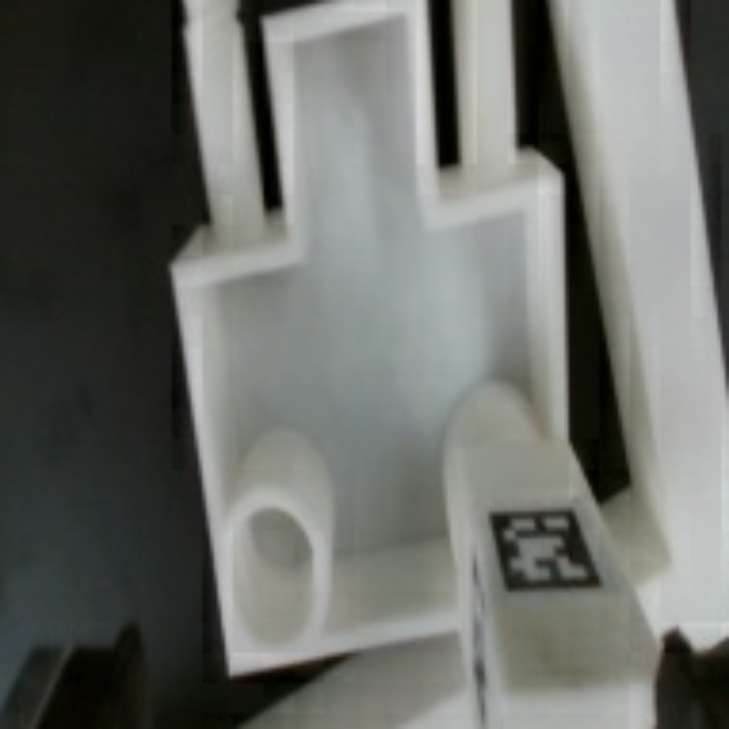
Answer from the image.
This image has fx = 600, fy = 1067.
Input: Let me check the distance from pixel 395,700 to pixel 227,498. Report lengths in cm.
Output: Straight line: 6.1 cm.
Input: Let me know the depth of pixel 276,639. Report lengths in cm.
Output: It's 16.6 cm away.
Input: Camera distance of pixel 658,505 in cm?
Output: Depth: 17.0 cm.
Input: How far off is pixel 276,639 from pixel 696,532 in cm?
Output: About 11.7 cm.
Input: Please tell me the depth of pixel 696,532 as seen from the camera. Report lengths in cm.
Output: The camera is 16.8 cm from pixel 696,532.
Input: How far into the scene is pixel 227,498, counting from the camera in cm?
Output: That's 16.4 cm.
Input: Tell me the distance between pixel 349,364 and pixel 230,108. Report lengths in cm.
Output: Best guess: 5.0 cm.
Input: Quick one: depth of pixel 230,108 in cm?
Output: The camera is 15.8 cm from pixel 230,108.
